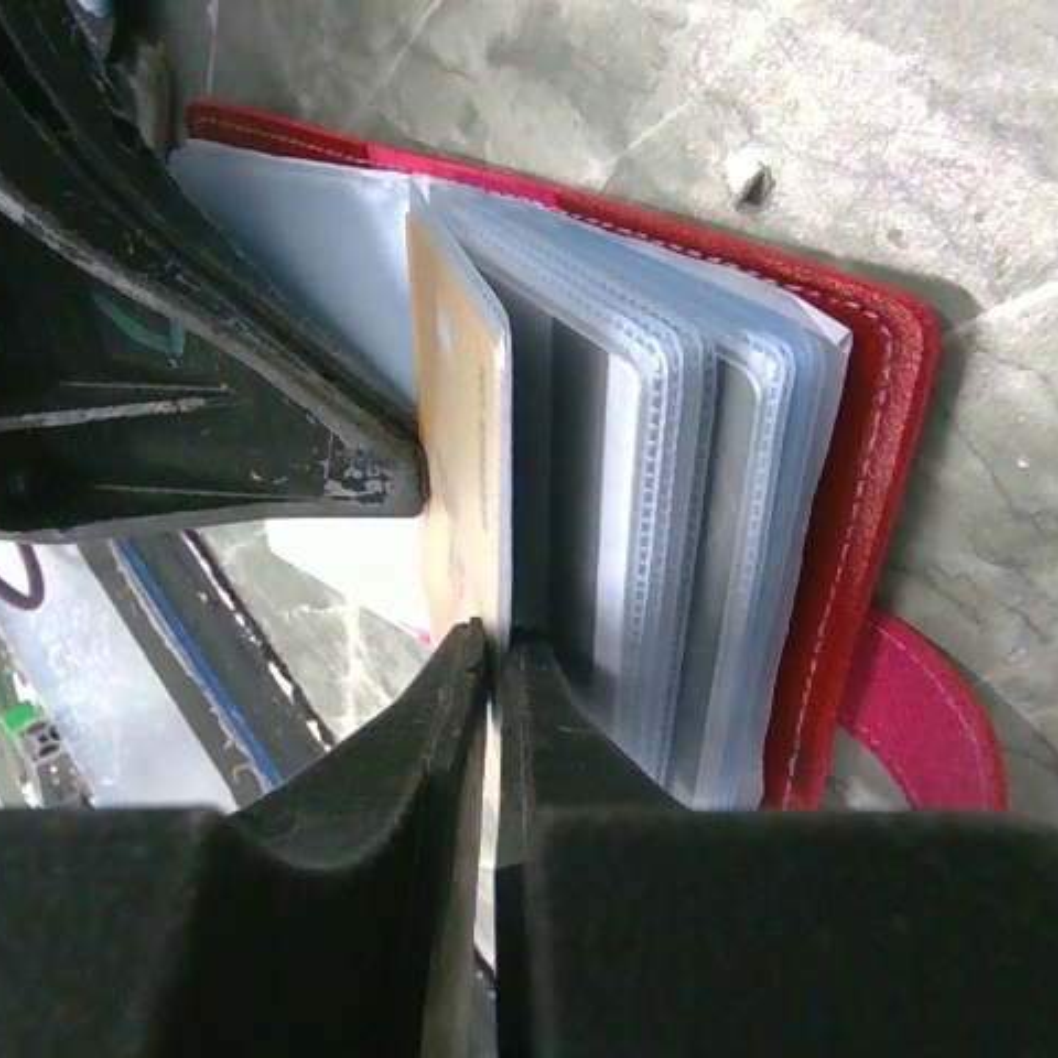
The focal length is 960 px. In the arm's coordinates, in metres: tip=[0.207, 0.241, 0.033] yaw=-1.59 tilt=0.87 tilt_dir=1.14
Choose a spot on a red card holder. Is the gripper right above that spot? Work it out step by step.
Red card holder: at (924, 715)
Where the gripper would land: (605, 584)
Error right in the picture ≈ 0.057 m
Error up in the picture ≈ 0.010 m (measured in the arm's xy plane; from this camera angle, the point appears below the landing spot)
Picture right, in the arm's axes = (cos(yaw), sin(yaw)) = (cos(-1.59), sin(-1.59)) = (-0.019, -1.000)
Picture up, in the arm's axes = (-sin(yaw), cos(yaw)) = (1.000, -0.019)
Move = error right * picture right + error up * picture up = 0.057 * (-0.019, -1.000) + 0.010 * (1.000, -0.019) = (0.009, -0.057) m
New position = tip + move = (0.207, 0.241) + (0.009, -0.057) = (0.216, 0.184) m
Distance to move = sqrt(0.009^2 + (-0.057)^2) = 0.058 m
Lined up (within 0.02 m)? 0.058 >= 0.02, so no
